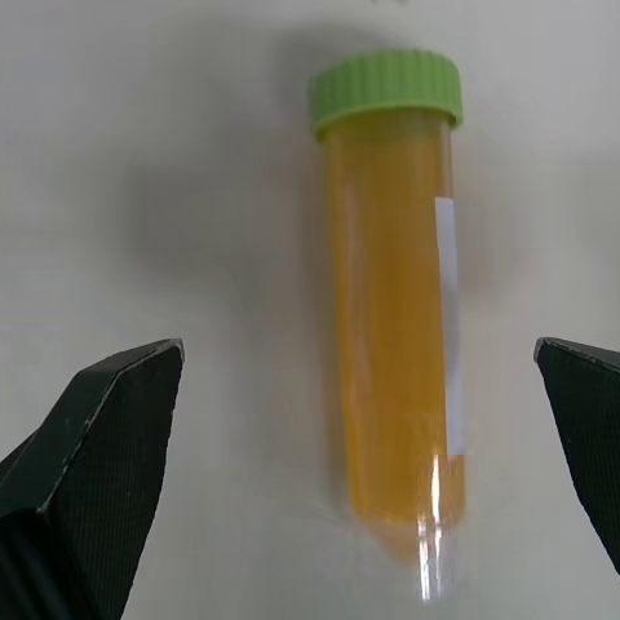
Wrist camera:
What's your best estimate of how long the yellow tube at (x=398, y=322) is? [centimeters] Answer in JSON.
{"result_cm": 10.9}
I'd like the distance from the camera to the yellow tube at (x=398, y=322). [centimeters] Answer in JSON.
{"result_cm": 11.3}
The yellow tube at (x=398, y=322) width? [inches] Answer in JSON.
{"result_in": 1.1}
